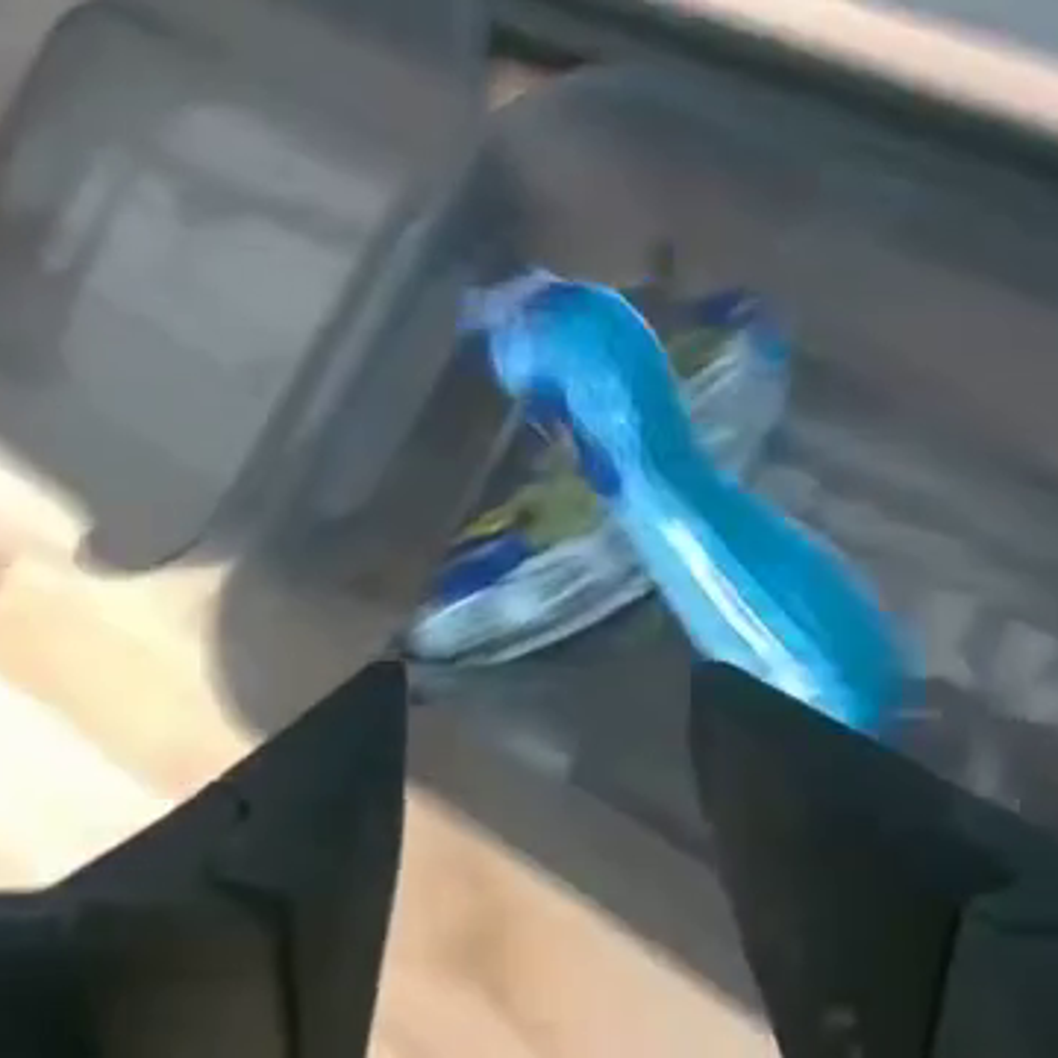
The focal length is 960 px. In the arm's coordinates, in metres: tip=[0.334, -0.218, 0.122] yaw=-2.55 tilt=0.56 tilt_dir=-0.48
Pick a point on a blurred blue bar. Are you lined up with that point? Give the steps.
Blurred blue bar: at (692, 530)
Spot straight below the gripper: (661, 672)
Offset right in the picture ≈ 0.011 m
Offset up in the picture ≈ 0.029 m
Picture right, in the arm's axes = (cos(yaw), sin(yaw)) = (cos(-2.55), sin(-2.55)) = (-0.830, -0.558)
Picture up, in the arm's axes = (-sin(yaw), cos(yaw)) = (0.558, -0.830)
Move = offset right * picture right + offset up * picture up = 0.011 * (-0.830, -0.558) + 0.029 * (0.558, -0.830) = (0.007, -0.030) m
Target = tip + move = (0.334, -0.218) + (0.007, -0.030) = (0.341, -0.248) m
Length of the move = sqrt(0.007^2 + (-0.030)^2) = 0.031 m
Lined up (within 0.02 m)? 0.031 >= 0.02, so no
